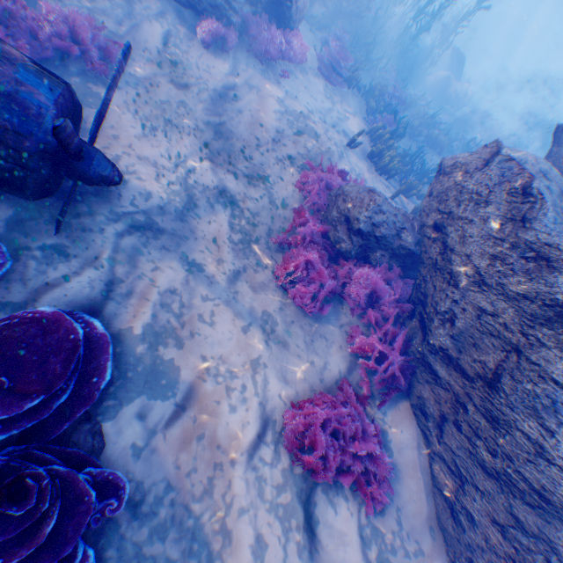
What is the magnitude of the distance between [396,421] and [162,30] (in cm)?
1027

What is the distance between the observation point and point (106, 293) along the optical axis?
151 inches

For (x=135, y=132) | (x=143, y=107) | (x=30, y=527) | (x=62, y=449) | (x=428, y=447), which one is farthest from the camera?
(x=143, y=107)

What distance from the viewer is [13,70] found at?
3.02 meters

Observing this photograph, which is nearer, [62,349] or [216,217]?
[62,349]

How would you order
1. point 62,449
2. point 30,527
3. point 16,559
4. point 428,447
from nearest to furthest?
point 16,559, point 30,527, point 62,449, point 428,447

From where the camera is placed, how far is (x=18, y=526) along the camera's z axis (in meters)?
2.20

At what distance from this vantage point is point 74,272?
375 centimetres

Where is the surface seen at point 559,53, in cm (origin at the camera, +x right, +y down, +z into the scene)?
(6298, -5180, 6388)

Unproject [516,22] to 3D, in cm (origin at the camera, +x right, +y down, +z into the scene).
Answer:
(3929, -4325, 4700)

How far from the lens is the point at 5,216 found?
364cm

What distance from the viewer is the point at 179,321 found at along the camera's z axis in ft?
13.9

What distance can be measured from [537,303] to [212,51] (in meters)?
9.03

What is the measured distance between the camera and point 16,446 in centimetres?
249

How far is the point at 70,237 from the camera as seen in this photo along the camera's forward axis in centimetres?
395

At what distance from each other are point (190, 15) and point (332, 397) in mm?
9878

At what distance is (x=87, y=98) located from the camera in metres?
5.23

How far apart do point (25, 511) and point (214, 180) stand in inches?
214

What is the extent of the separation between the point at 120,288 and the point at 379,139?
1000cm

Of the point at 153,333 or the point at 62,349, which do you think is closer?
the point at 62,349

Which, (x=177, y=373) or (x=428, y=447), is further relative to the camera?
(x=428, y=447)

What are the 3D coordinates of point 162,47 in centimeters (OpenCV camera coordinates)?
(-289, -568, 682)

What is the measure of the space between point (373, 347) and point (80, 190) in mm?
5517
